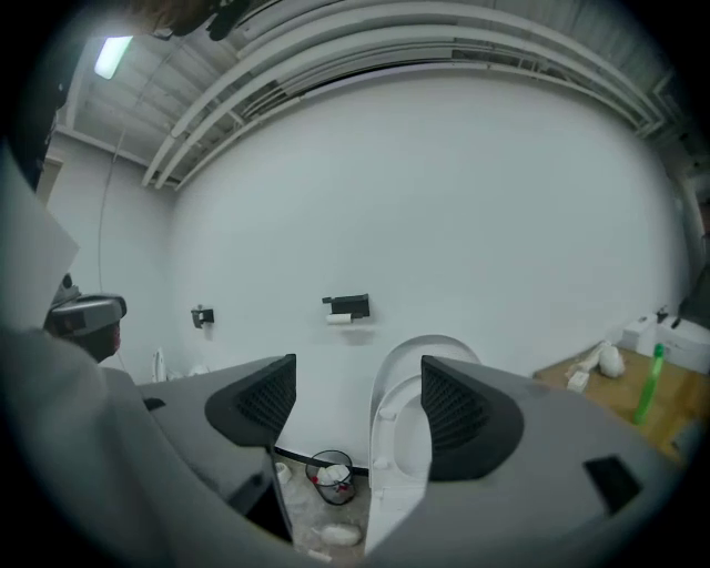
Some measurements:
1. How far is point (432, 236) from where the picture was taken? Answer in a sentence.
The camera is separated from point (432, 236) by 67.6 centimeters.
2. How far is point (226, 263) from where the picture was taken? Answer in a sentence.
The camera is separated from point (226, 263) by 100.3 centimeters.
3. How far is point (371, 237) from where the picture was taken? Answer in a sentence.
The camera is separated from point (371, 237) by 74.4 centimeters.
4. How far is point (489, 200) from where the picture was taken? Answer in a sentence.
The camera is separated from point (489, 200) by 61.4 centimeters.
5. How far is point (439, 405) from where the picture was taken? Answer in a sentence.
The camera is separated from point (439, 405) by 6.6 centimeters.
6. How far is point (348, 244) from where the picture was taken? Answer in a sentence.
The camera is separated from point (348, 244) by 76.9 centimeters.
